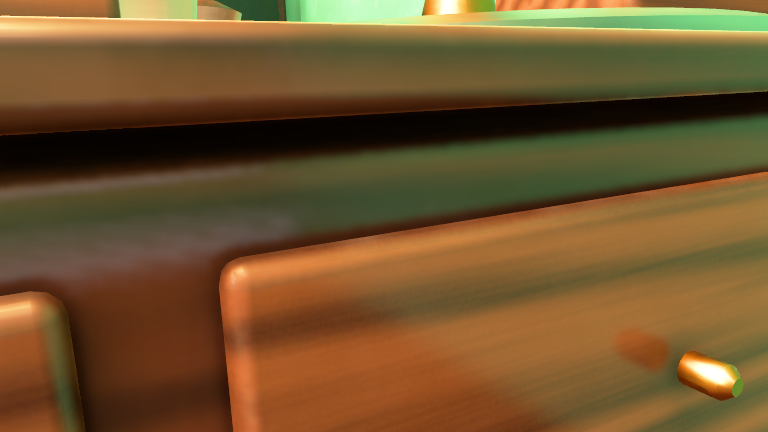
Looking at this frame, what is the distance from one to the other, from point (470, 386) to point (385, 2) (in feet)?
7.341

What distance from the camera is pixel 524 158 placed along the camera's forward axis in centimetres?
29.6

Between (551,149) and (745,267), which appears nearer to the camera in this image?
(551,149)

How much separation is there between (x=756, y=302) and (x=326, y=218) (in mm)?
294

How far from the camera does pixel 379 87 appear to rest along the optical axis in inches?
9.01

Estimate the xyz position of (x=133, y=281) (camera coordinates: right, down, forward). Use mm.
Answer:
(-91, 24, 217)

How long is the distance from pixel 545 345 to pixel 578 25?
0.187m

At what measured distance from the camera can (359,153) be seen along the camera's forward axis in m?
0.255

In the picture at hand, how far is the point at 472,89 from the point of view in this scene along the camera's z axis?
250 millimetres

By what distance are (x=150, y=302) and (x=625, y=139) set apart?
0.839 feet

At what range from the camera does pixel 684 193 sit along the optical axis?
33.1 cm

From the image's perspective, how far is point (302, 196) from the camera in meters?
0.242

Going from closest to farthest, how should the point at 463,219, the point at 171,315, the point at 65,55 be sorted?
1. the point at 65,55
2. the point at 171,315
3. the point at 463,219

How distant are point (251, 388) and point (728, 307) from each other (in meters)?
0.294

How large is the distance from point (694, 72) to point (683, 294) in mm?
123

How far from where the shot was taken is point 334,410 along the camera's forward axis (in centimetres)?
24.2

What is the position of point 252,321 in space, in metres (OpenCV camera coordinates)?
(-0.048, 0.039, 0.220)

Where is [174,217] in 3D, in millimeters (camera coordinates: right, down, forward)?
(-77, 1, 220)

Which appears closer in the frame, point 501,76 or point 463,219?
point 501,76

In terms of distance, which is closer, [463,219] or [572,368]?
[463,219]

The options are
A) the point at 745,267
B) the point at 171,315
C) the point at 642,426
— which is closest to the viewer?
the point at 171,315

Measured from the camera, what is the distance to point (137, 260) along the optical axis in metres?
0.216

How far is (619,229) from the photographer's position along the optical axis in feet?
1.004
